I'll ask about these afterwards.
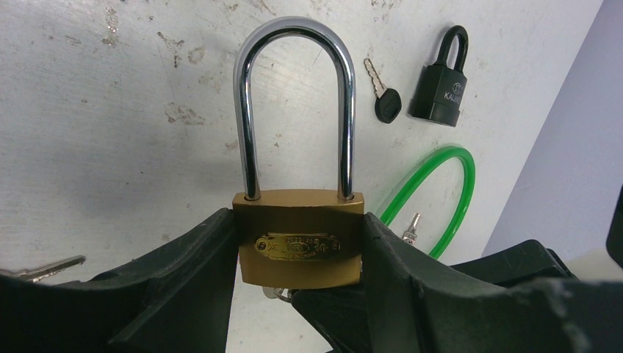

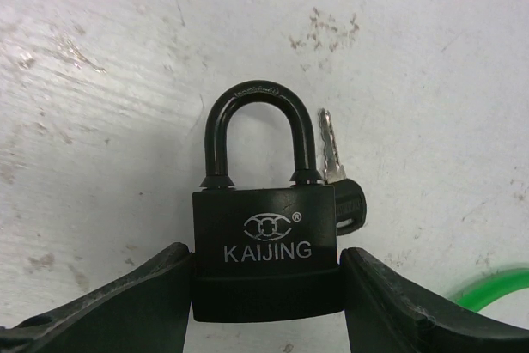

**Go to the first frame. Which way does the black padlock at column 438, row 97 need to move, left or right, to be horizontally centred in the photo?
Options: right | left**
left

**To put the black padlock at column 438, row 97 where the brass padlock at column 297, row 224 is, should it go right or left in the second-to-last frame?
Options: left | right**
left

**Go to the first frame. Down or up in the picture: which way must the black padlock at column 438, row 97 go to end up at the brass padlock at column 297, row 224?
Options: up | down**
down

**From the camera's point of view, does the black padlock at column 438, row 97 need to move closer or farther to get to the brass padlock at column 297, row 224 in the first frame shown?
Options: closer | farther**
closer

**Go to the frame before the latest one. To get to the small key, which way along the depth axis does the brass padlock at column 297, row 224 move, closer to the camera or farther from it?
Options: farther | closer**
farther

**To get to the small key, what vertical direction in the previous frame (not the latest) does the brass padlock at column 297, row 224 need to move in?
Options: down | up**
up

